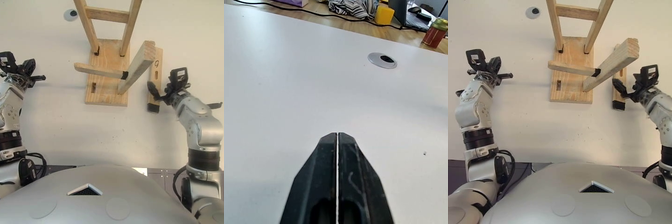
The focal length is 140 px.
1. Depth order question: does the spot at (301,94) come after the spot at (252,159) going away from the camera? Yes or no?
Yes
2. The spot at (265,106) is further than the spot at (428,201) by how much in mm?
The gap is 40 mm.
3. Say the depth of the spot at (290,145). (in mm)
Looks like 133 mm.
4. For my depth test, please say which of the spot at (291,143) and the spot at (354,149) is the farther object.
The spot at (291,143) is further away.
